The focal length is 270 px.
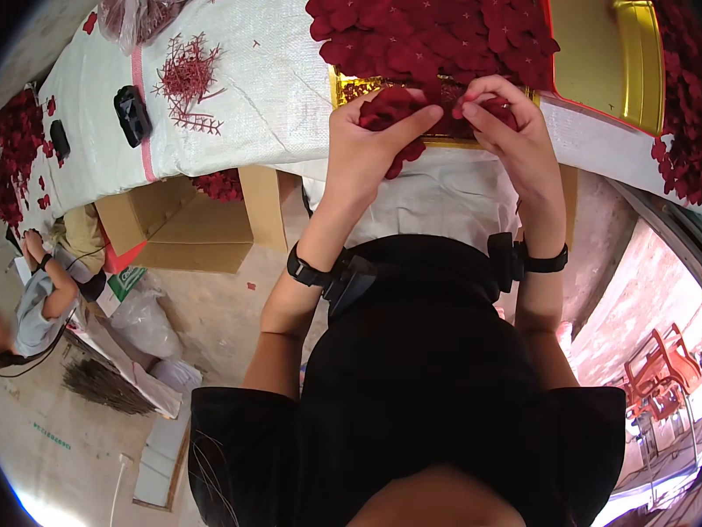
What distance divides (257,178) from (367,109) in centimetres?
44.8

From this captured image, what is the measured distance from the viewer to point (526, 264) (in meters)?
0.252

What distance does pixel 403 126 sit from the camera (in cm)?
18.9

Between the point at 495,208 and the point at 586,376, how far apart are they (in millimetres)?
2741

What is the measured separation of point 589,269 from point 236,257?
1618mm

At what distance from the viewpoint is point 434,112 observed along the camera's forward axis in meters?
0.185

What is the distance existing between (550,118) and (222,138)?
0.444 meters

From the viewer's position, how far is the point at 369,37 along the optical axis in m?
0.188

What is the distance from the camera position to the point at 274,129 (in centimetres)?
30.6

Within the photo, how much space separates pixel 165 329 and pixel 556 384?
199.8 cm

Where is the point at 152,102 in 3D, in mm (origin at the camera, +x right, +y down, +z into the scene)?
(-321, -257, 285)

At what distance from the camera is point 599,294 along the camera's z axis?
1.085 metres

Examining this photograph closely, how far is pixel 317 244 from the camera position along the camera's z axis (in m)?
0.255

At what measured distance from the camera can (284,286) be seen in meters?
0.309

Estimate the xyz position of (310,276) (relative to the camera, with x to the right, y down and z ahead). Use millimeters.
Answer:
(-42, 13, 274)

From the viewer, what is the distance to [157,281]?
1.430 m

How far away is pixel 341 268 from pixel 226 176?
0.802m

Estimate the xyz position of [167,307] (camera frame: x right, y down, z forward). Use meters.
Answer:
(-1.289, 0.301, 1.553)
